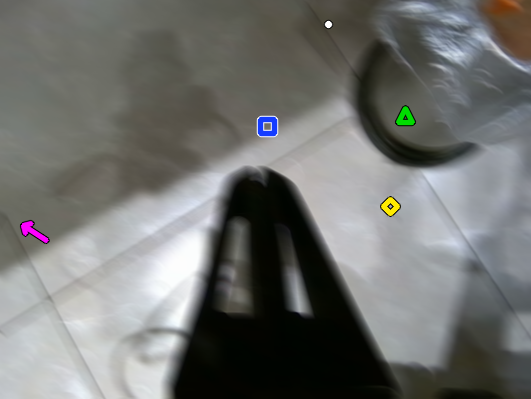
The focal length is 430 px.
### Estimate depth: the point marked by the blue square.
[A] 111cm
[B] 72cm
B

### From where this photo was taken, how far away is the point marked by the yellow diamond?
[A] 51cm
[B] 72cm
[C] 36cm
B

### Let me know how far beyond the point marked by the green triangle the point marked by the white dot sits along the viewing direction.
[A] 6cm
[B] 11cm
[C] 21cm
B

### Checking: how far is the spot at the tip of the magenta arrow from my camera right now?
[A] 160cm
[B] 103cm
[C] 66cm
C

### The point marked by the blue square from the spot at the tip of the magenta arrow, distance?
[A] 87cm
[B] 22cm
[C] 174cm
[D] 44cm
D

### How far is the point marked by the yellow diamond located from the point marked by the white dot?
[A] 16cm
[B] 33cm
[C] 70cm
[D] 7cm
B

